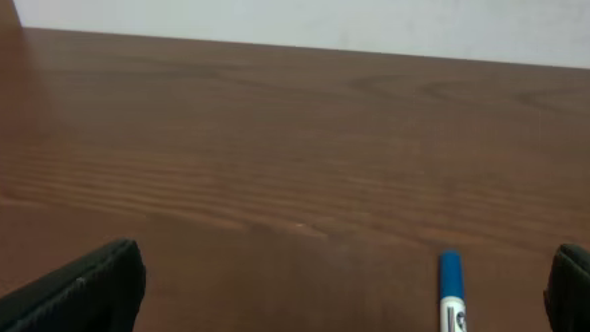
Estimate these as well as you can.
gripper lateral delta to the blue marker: 7 centimeters right
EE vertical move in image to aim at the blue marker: down
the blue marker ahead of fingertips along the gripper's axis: 11 centimeters
